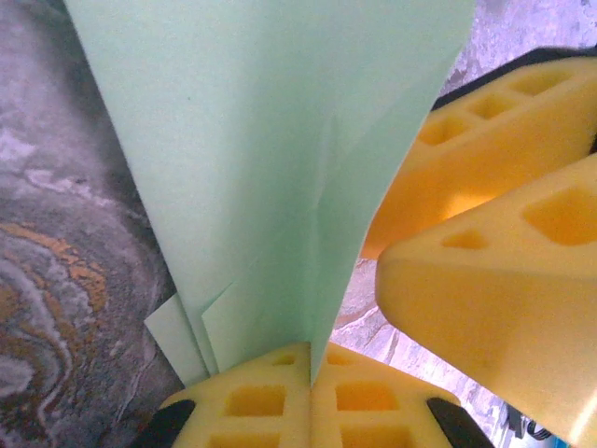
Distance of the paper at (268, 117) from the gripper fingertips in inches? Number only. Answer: 2.4
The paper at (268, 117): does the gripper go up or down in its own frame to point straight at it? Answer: up
